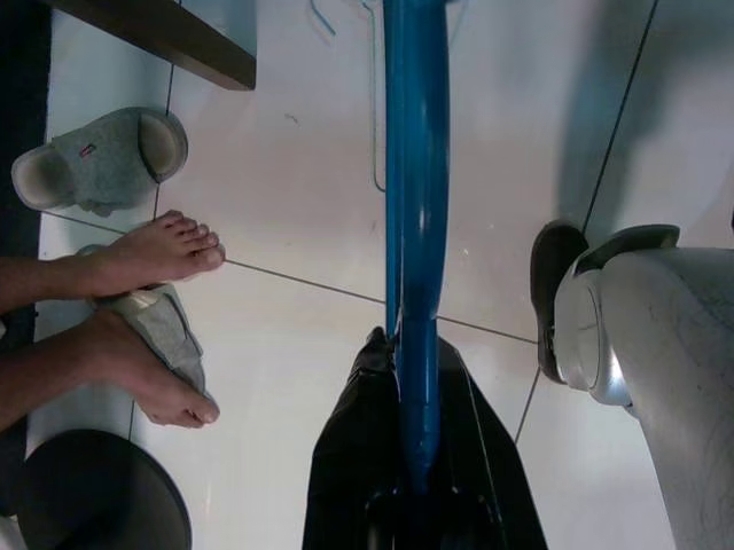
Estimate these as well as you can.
Given point 510,482 and point 57,135, return the one closer to the camera. Return JSON.
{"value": "point 510,482"}

What's the depth to point 610,25, in cm? Round it. Return JSON.
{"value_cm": 51}

does point 104,214 sit further than 34 centimetres away from the lens
Return JSON.
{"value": true}

From where the camera is, is point 303,304 the more distant one compared to point 599,114? Return JSON.
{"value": true}

